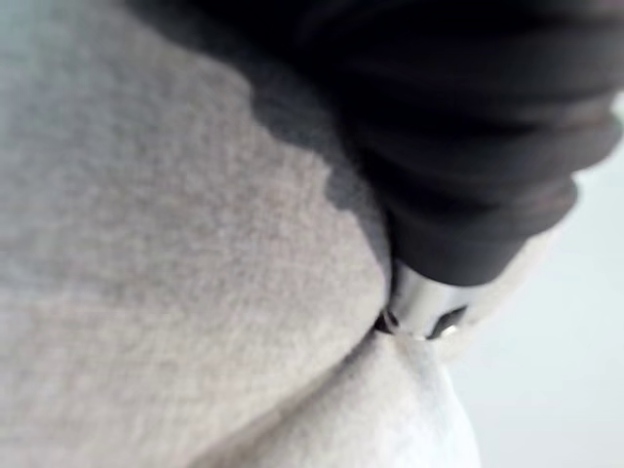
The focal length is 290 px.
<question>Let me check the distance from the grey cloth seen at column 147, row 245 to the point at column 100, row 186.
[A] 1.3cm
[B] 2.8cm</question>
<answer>[A] 1.3cm</answer>
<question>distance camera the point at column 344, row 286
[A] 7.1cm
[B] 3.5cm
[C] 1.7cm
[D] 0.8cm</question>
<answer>[A] 7.1cm</answer>
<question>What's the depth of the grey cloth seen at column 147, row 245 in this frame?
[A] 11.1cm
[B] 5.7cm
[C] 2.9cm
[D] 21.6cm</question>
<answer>[B] 5.7cm</answer>
